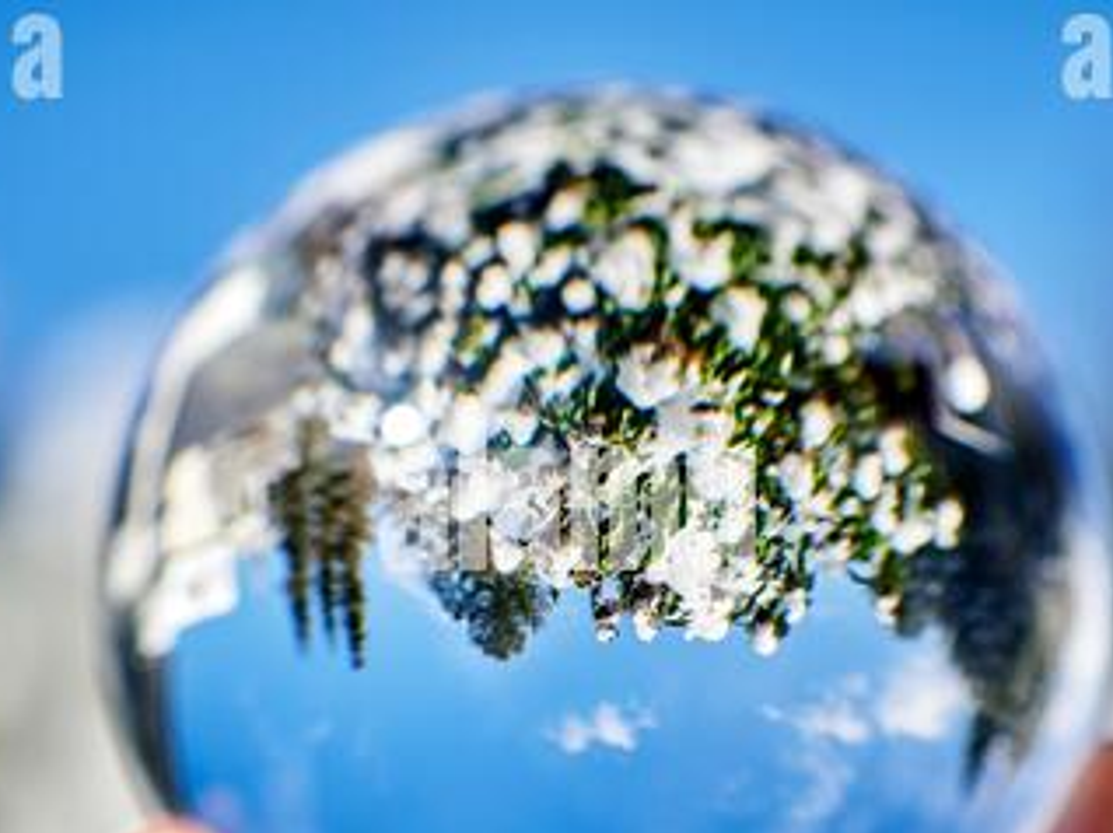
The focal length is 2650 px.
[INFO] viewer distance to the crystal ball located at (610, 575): 8.2 in
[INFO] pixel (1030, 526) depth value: 8.5 in
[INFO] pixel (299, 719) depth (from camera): 8.1 in
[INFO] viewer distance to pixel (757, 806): 8.1 in
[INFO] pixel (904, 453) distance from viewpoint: 8.2 in
